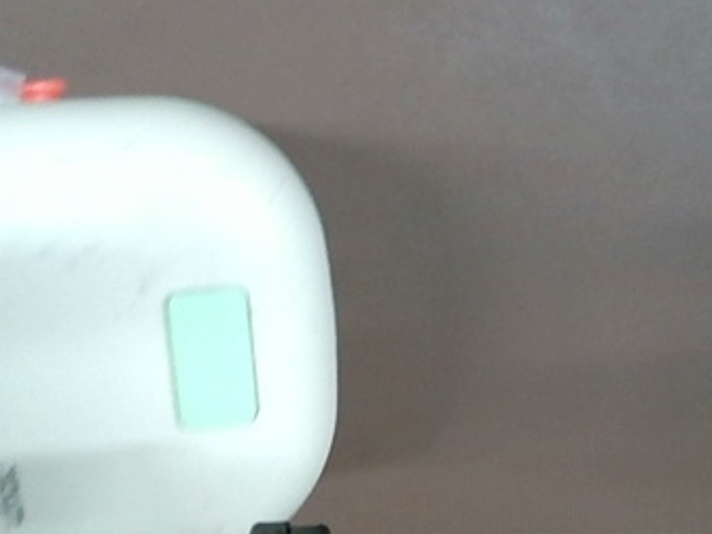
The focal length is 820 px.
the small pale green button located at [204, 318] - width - 2.5 centimeters
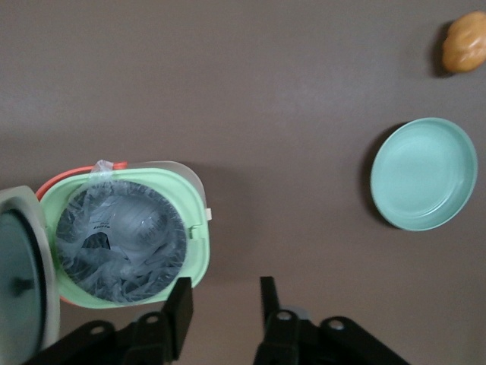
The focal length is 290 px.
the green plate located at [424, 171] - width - 19.9 centimeters
